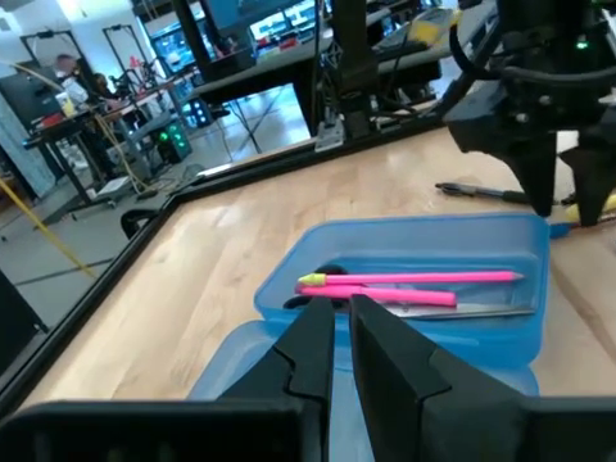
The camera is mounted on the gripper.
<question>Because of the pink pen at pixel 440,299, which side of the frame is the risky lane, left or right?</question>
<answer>right</answer>
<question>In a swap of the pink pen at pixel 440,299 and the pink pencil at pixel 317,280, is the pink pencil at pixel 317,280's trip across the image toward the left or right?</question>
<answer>right</answer>
